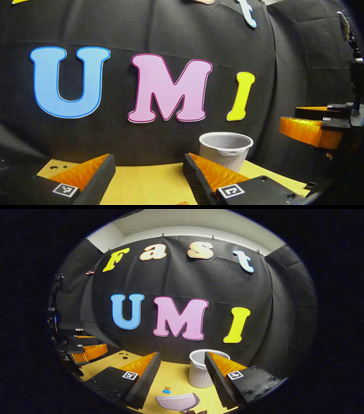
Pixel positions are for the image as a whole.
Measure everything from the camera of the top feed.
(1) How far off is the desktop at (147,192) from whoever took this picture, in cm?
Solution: 47.1 cm.
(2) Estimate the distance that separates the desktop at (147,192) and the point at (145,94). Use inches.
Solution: 17.9 in.
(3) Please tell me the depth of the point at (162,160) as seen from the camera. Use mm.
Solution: 666 mm.
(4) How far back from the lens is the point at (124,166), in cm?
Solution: 62.4 cm.
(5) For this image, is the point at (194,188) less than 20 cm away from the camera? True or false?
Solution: True.
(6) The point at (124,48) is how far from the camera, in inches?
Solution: 18.4 in.
